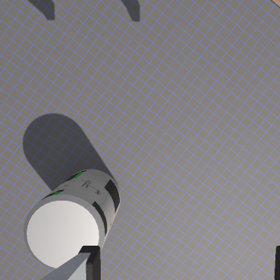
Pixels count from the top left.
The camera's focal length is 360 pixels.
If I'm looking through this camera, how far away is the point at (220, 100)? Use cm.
39cm
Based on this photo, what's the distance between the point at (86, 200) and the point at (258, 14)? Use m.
0.27m
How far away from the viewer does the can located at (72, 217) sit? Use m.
0.29m
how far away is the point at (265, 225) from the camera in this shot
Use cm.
40cm
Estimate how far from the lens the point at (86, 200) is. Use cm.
29cm
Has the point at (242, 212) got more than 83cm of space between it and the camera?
no
